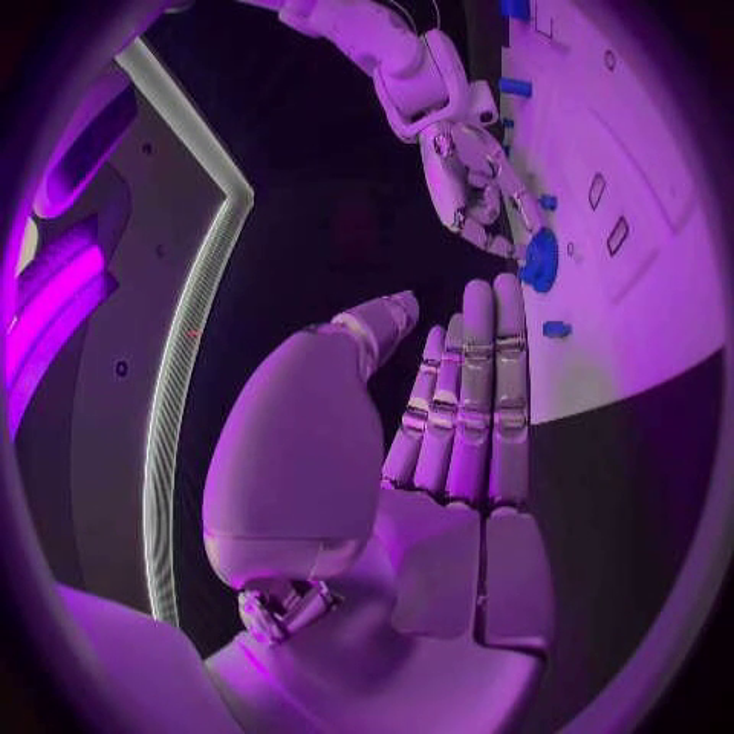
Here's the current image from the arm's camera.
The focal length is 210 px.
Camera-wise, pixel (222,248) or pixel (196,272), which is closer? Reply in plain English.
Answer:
I'd say pixel (196,272).
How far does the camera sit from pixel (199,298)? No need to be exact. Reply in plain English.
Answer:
Looks like 112 centimeters.
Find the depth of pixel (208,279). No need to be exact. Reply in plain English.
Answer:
The camera is 119 centimeters from pixel (208,279).
